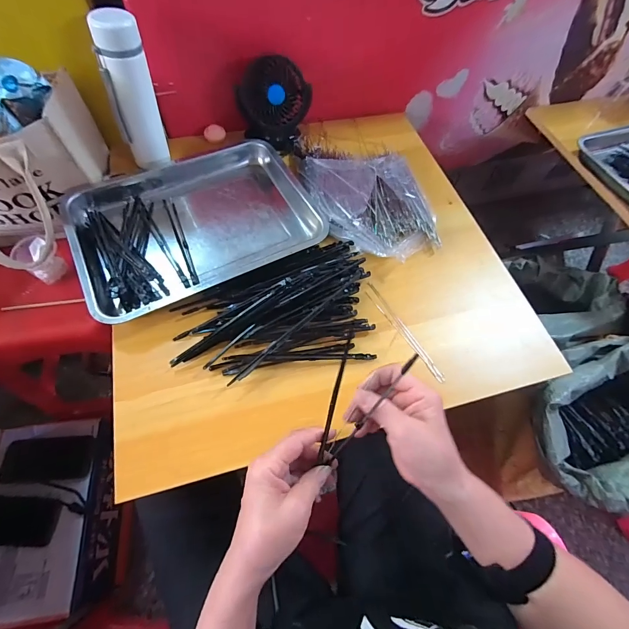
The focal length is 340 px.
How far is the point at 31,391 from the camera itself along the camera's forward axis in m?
0.647

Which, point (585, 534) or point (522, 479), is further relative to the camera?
point (585, 534)

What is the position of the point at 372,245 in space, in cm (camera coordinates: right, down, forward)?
(8.7, -10.5, 51.5)

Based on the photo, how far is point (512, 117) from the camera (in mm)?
843

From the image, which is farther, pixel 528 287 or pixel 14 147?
pixel 528 287

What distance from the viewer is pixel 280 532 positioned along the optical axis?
0.954 ft

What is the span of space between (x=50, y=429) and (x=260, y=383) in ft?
1.943

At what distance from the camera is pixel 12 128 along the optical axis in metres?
0.422

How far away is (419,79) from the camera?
27.01 inches

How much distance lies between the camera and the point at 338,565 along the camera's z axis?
1.618 feet

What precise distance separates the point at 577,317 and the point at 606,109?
0.593 meters

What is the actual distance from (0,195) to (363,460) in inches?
24.51

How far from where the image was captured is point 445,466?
1.007 ft

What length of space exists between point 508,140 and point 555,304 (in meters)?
0.463

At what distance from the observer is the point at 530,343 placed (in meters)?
0.481

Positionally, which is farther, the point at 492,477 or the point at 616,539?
the point at 616,539

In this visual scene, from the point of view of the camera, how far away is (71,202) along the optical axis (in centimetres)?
50.0

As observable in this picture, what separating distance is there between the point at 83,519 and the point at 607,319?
3.502 ft

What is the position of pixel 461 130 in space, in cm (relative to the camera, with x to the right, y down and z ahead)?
(35.8, -45.0, 82.9)

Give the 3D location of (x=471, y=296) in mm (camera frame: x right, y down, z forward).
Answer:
(228, -27, 502)

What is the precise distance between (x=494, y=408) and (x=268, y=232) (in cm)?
50.7

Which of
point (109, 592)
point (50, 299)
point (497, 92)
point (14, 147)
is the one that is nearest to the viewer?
point (14, 147)

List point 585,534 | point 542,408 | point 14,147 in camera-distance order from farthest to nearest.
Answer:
point 585,534
point 542,408
point 14,147
